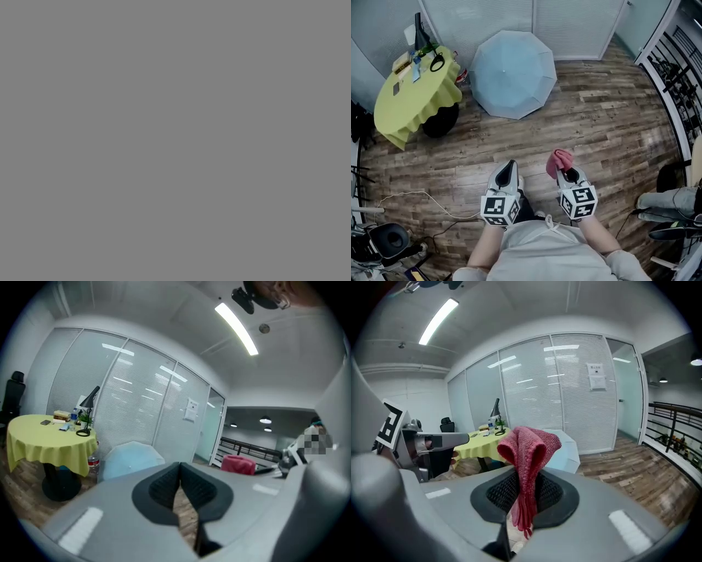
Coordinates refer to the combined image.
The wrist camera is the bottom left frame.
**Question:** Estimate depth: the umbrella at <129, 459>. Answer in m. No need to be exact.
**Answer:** 0.97 m.

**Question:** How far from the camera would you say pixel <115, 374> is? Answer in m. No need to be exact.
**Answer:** 1.16 m.

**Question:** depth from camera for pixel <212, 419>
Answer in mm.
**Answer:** 2648 mm.

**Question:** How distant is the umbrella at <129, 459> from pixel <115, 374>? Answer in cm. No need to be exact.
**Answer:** 143 cm.

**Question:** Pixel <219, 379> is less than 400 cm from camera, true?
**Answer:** Yes.

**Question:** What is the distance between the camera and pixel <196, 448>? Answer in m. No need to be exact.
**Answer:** 2.43 m.

